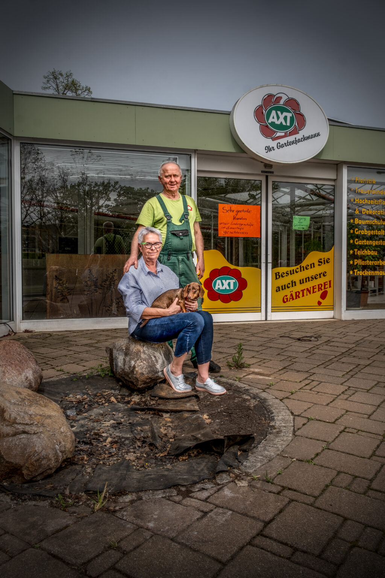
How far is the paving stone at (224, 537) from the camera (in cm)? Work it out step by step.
Edges: (176, 538), (262, 524)
True size ≈ 38.5 cm
Size in pixels = √((262 - 176)² + (538 - 524)²) = 87 px
Focal length ≈ 440 px
Depth = focal length · true size / size in pixels = 440 · 38.5 / 87 = 194.7 cm
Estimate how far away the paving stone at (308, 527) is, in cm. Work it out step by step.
Edges: (265, 531), (341, 519)
True size ≈ 34.9 cm
Size in pixels = √((341 - 265)² + (531 - 519)²) = 77 px
Depth = focal length · true size / size in pixels = 440 · 34.9 / 77 = 199.4 cm
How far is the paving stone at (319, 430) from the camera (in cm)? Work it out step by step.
Edges: (296, 434), (343, 427)
True size ≈ 34.0 cm
Size in pixels = √((343 - 296)² + (434 - 427)²) = 48 px
Depth = focal length · true size / size in pixels = 440 · 34.0 / 48 = 311.7 cm
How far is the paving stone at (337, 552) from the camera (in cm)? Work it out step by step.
Edges: (341, 539), (327, 560)
True size ≈ 10.6 cm
Size in pixels = √((341 - 327)² + (560 - 539)²) = 25 px
Depth = focal length · true size / size in pixels = 440 · 10.6 / 25 = 186.6 cm
